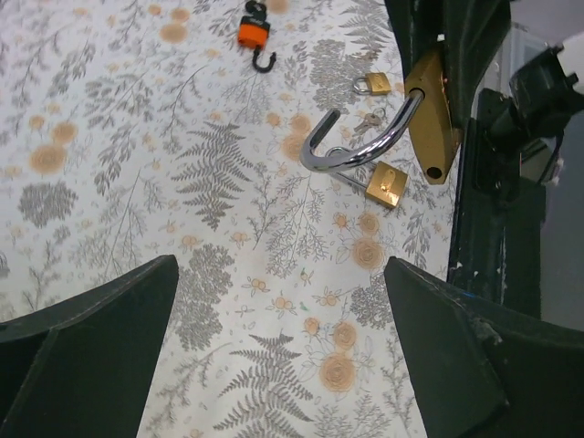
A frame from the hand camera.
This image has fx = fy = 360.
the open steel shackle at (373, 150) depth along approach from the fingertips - 0.052 m
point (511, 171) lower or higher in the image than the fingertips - higher
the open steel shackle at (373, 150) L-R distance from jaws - 0.043 m right
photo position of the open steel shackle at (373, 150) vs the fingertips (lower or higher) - higher
